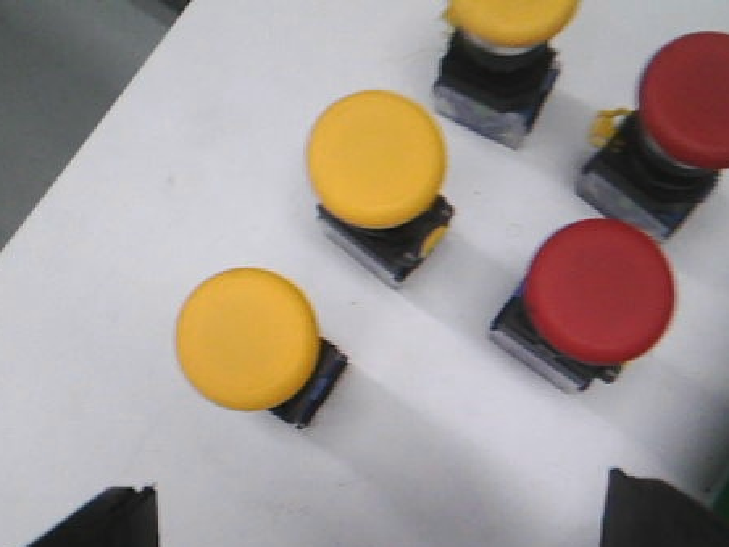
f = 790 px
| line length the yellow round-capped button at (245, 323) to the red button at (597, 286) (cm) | 9.1 |
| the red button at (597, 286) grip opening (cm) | 3.7 |
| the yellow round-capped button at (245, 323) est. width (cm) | 3.8 |
